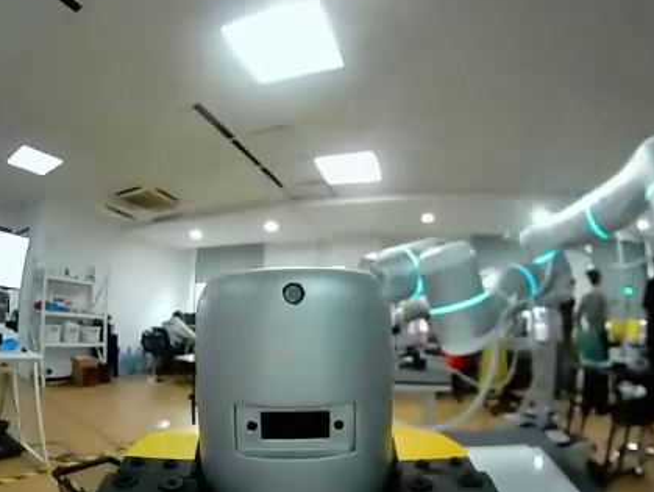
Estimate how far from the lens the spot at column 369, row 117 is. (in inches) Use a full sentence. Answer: The estimated depth of the spot at column 369, row 117 from the camera is 104 inches.
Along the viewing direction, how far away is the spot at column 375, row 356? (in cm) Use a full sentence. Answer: Along the camera's viewing axis, the spot at column 375, row 356 is 8 centimeters out.
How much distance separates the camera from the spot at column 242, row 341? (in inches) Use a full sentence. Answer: The distance from the camera to the spot at column 242, row 341 is 3 inches.
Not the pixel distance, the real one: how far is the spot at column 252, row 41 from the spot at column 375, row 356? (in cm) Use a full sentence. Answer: The spot at column 252, row 41 and the spot at column 375, row 356 sit about 207 centimeters from each other.
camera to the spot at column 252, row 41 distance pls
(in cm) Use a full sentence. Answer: The spot at column 252, row 41 lies at roughly 167 centimeters from the camera.
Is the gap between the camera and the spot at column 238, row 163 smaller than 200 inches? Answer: Yes.
